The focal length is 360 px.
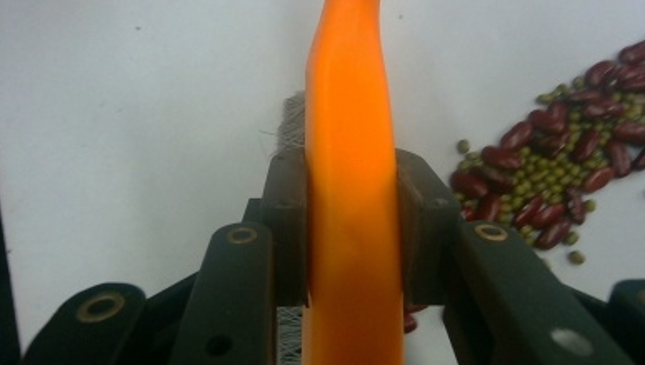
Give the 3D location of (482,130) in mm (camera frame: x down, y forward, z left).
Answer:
(-22, 153, -67)

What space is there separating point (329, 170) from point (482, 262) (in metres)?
0.04

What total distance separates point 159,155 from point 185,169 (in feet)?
0.05

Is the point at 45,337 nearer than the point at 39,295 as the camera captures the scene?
Yes

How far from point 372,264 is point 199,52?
0.14 metres

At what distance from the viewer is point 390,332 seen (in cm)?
8.3

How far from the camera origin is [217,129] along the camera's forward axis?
0.545 feet

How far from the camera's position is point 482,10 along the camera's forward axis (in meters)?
0.17

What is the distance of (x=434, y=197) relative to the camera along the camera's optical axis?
0.08m

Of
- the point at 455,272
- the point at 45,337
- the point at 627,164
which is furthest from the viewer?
the point at 627,164

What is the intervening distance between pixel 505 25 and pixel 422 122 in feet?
0.20

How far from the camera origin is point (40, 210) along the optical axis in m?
0.16

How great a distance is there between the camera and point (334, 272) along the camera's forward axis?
0.08 m

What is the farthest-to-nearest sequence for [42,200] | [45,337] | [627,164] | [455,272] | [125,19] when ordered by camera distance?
1. [125,19]
2. [42,200]
3. [627,164]
4. [455,272]
5. [45,337]

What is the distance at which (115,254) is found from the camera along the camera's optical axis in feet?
0.51

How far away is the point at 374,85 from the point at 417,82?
0.08 m

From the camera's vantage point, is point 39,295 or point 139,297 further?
point 39,295

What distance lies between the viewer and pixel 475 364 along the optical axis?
2.59 inches

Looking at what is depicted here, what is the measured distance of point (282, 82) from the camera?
0.17 metres

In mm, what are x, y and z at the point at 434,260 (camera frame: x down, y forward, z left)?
(17, 80, -25)

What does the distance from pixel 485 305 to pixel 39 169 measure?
198 mm

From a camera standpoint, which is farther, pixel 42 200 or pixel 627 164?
pixel 42 200

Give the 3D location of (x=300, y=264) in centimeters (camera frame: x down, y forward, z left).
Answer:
(1.8, 7.8, 0.5)
